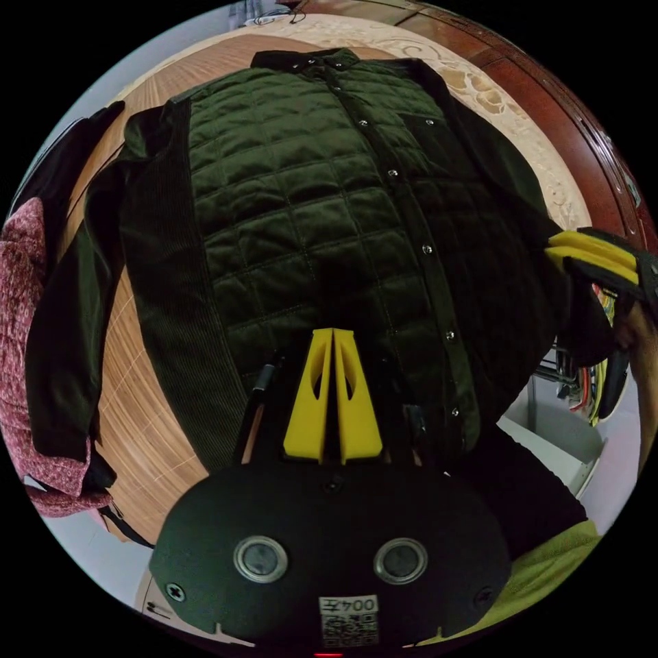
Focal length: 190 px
Query: Point (x=368, y=227) and point (x=476, y=356): which one is nearer to the camera? Reply in plain English.
Result: Point (x=368, y=227) and point (x=476, y=356) differ in depth, and the closer of them is point (x=368, y=227).
Query: how far is point (x=241, y=228) from point (x=386, y=340) in real life
Reply in plain English.
Result: Point (x=386, y=340) and point (x=241, y=228) are 17.6 cm apart.
Query: I need to know: is point (x=386, y=340) over 39 cm from the camera?
Result: no
Query: What distance separates point (x=404, y=236) from point (x=476, y=356)? Reply in plain English.
Result: Point (x=404, y=236) and point (x=476, y=356) are 16.2 cm apart.
